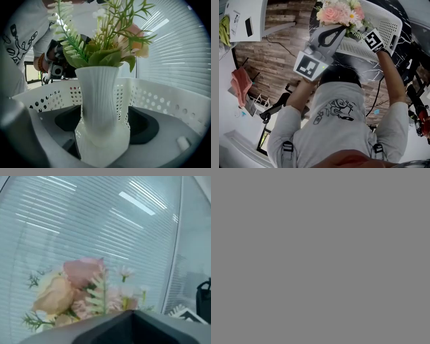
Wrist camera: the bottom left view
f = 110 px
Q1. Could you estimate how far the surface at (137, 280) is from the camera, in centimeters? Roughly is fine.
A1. Looks like 64 centimeters.

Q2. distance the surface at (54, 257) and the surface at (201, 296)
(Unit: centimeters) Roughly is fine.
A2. It comes to 90 centimeters.

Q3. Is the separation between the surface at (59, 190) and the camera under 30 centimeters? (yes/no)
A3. No.

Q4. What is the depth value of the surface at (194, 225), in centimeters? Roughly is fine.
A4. It's 87 centimeters away.

